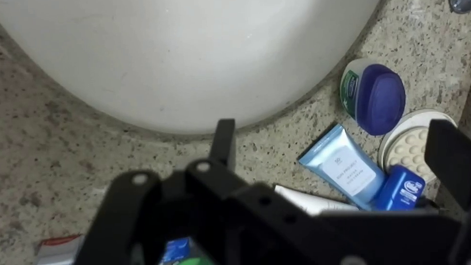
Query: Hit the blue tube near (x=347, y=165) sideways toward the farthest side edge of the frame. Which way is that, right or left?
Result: Left.
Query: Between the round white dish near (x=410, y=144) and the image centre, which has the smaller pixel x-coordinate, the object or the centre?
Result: The centre.
